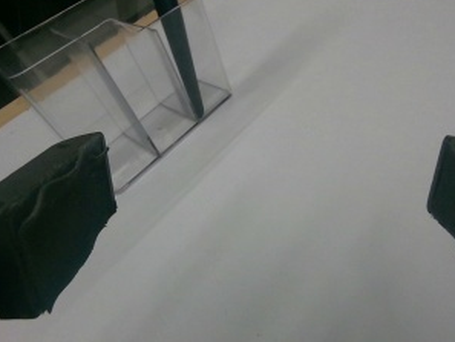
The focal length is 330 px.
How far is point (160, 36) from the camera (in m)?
0.211
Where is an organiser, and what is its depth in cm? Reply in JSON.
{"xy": [89, 65], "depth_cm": 18.9}
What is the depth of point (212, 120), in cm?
26.7
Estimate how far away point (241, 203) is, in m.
0.203
